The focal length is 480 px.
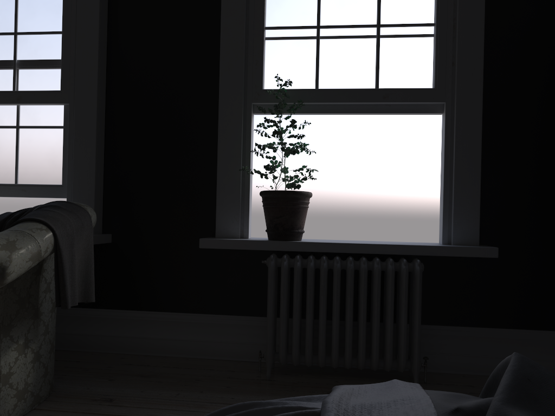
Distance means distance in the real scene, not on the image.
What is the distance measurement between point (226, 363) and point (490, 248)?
6.52ft

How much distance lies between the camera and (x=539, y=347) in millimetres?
3342

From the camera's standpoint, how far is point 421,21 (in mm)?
3383

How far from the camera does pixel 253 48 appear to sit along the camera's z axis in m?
3.50

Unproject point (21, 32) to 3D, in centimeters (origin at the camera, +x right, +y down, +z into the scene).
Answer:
(-198, -144, 373)

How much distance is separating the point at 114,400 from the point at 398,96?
268 centimetres

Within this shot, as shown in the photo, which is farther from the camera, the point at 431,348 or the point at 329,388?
the point at 431,348

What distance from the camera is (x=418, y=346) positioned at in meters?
3.08

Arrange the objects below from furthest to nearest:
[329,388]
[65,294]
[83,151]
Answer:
[83,151] → [329,388] → [65,294]

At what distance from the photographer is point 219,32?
143 inches

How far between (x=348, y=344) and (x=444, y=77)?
194cm

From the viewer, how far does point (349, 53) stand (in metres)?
3.44

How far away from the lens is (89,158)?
3604 mm

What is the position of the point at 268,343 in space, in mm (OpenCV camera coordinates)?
(-63, 839, 3194)

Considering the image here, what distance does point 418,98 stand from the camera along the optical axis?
3358 mm

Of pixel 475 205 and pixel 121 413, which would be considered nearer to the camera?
pixel 121 413

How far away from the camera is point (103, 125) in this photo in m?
3.71

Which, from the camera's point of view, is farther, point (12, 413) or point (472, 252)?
point (472, 252)

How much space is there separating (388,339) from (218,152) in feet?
5.73

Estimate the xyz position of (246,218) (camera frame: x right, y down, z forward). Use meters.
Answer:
(-0.22, 0.01, 3.49)

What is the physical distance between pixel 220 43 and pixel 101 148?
3.95ft

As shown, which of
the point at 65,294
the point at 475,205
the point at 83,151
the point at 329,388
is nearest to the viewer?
the point at 65,294

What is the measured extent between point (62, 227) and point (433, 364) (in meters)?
2.60
